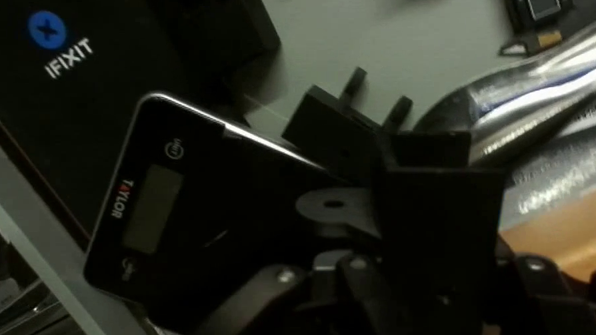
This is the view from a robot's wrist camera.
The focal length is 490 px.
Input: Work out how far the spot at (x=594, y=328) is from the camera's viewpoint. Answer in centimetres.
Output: 9.0 cm
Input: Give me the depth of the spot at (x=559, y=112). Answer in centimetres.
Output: 24.6 cm
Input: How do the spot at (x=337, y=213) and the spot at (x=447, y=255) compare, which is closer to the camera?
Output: the spot at (x=447, y=255)
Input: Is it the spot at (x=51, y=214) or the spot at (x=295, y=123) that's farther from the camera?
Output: the spot at (x=51, y=214)
